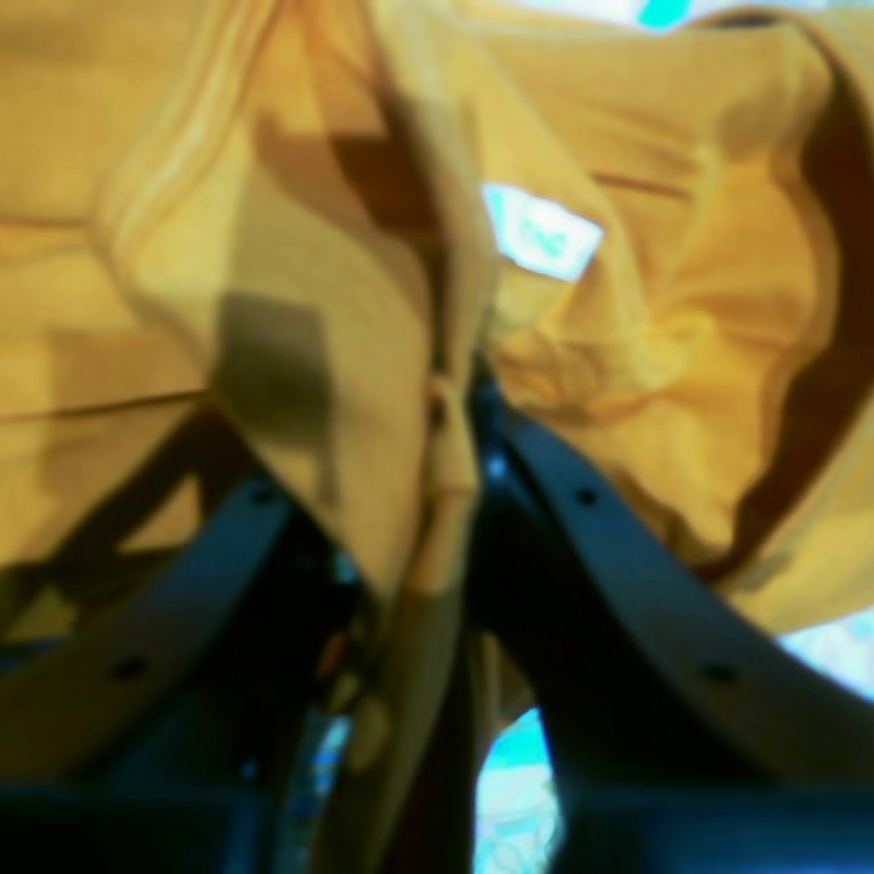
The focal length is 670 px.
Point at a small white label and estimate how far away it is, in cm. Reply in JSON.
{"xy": [545, 232], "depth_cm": 13.4}
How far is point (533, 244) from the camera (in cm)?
13.3
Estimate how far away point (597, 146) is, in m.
0.140
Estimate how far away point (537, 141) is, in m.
0.133
